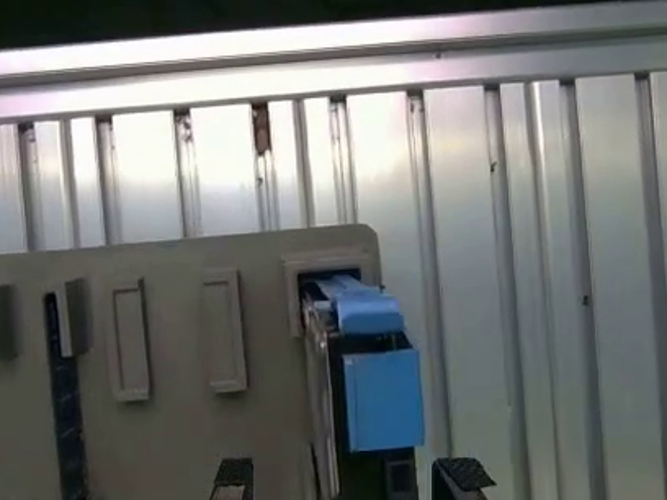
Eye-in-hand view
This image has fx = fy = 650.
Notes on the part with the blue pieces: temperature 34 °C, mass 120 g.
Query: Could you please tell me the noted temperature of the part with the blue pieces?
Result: Its noted temperature is 34 °C.
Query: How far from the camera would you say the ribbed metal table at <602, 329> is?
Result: 343 millimetres.
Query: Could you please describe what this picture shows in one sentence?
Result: A grey panel with several raised rectangular slots, one of them holding a part with bright blue pieces, is seen in front of a ribbed silvery metal surface, with two dark gripper tips at the bottom edge.
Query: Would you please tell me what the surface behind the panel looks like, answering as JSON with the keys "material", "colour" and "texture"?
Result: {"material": "metal", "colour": "silver", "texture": "ribbed"}
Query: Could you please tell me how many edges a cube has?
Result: Twelve edges
